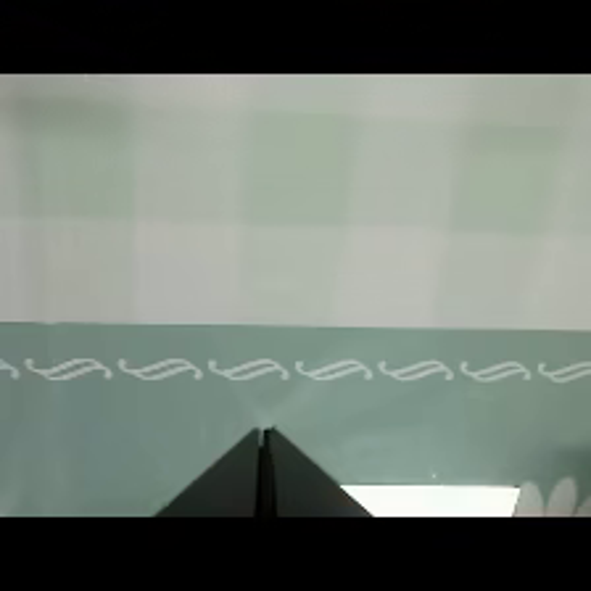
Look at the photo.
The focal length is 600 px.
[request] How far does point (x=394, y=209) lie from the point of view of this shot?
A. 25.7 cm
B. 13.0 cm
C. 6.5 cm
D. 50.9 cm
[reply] A
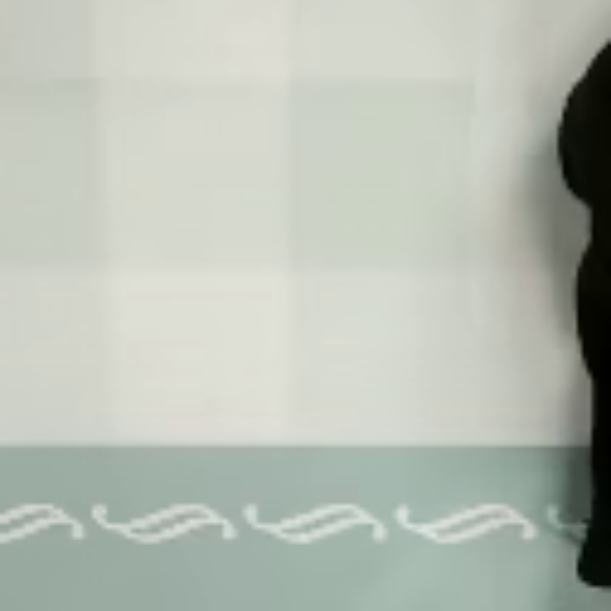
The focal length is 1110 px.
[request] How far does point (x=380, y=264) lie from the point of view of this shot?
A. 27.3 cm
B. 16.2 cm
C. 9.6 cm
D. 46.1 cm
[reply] A
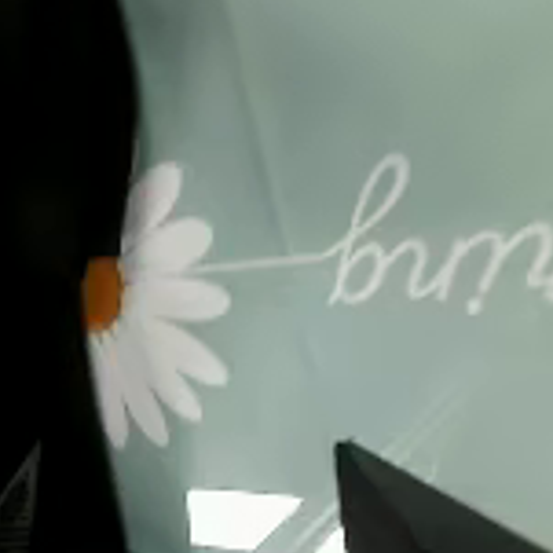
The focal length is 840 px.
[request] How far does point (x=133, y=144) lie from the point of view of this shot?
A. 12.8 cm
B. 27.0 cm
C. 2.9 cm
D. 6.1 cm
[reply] B
